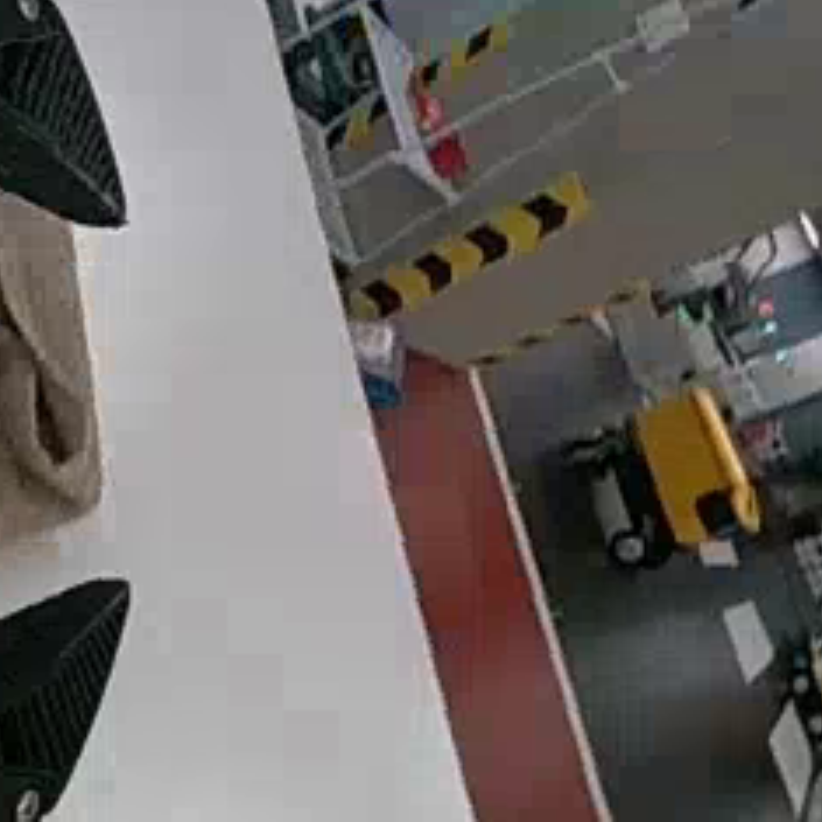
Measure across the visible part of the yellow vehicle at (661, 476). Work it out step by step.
Physical size ≈ 73.8 cm
Edge pixels: (634, 413), (693, 548)
Size in pixels = sqrt((693 - 634)^2 + (548 - 413)^2) = 147 px
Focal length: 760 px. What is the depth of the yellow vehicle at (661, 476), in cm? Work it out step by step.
Depth = focal length * physical size / size in pixels = 760 * 73.8 / 147 = 381.6 cm
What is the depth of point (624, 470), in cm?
402.9
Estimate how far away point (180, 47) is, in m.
0.546
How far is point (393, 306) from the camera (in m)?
2.399
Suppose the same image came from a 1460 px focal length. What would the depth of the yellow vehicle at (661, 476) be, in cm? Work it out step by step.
Depth = focal length * physical size / size in pixels = 1460 * 73.8 / 147 = 733.0 cm
